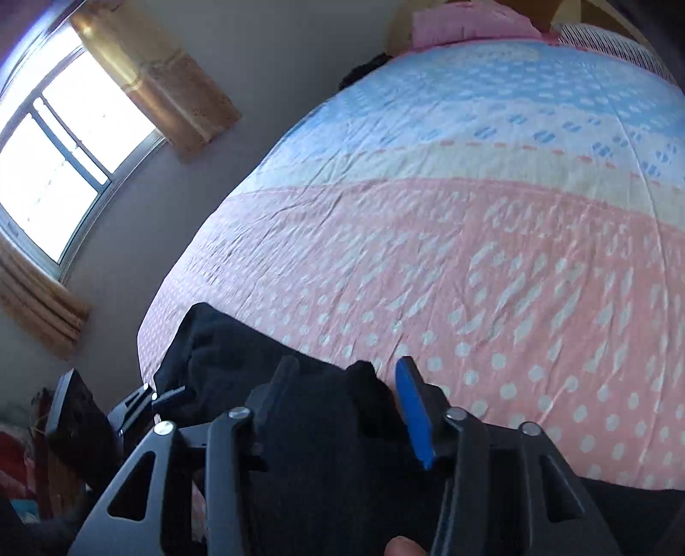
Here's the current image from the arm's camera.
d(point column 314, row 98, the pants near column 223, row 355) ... 181.4 cm.
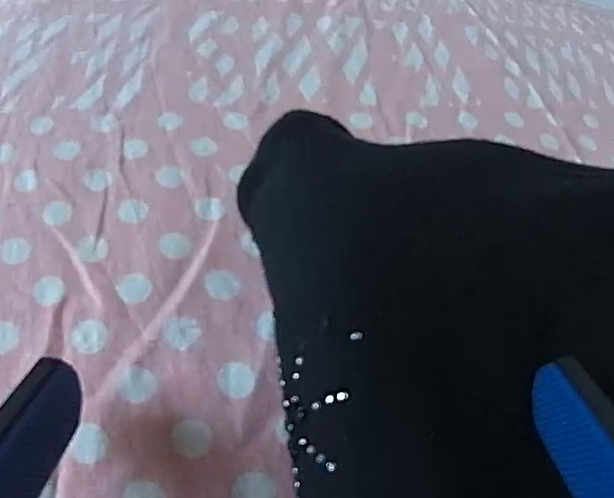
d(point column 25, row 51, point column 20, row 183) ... 8.8 cm.
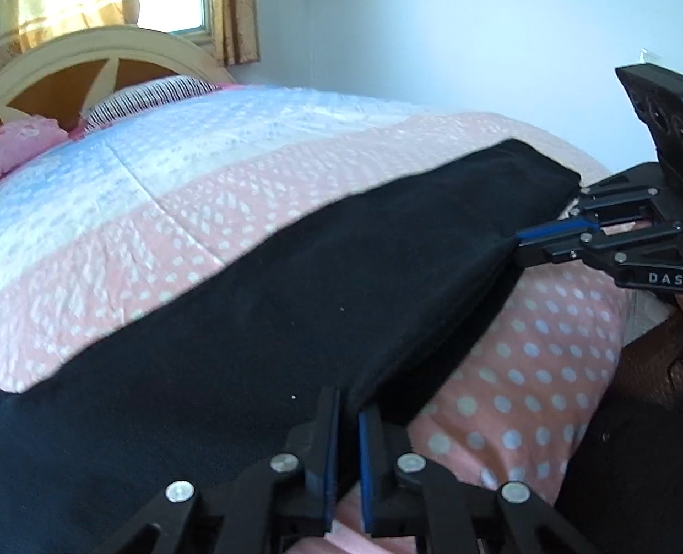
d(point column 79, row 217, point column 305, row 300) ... 36.5 cm.
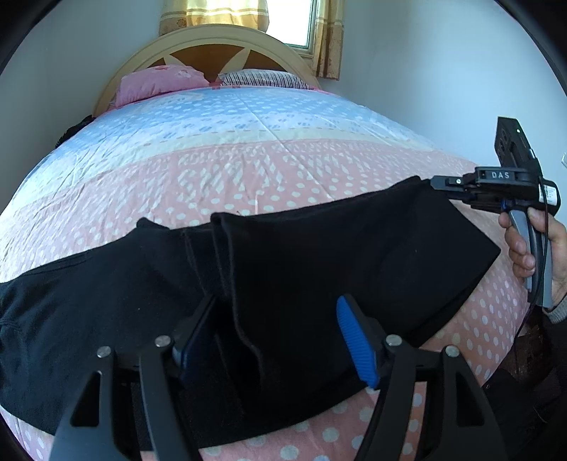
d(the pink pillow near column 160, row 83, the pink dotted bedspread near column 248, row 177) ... 123.8 cm.
